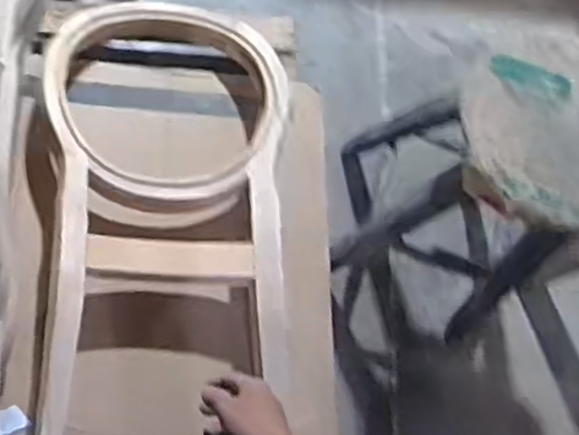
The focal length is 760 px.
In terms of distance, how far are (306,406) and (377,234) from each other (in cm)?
33.4

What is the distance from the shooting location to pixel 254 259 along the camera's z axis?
1.319 metres

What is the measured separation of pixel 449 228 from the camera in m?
1.734

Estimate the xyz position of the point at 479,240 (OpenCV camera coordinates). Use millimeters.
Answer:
(356, 41, 1705)

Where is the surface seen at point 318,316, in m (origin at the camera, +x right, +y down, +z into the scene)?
(0.039, 0.178, 1.463)

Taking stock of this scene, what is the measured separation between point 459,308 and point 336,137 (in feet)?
1.473

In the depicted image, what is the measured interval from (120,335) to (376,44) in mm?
893

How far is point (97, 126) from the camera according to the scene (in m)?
1.401

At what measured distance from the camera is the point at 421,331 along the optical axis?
1.672 metres

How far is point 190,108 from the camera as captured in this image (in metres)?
1.564

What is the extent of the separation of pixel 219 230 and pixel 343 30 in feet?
2.255

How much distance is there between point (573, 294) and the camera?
169.2 cm

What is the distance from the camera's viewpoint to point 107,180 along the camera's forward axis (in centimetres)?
128.8

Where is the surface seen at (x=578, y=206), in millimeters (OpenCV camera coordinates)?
(367, -20, 1177)

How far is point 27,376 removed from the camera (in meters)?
1.292

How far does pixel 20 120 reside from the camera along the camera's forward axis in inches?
53.32

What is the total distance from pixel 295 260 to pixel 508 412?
0.511 meters
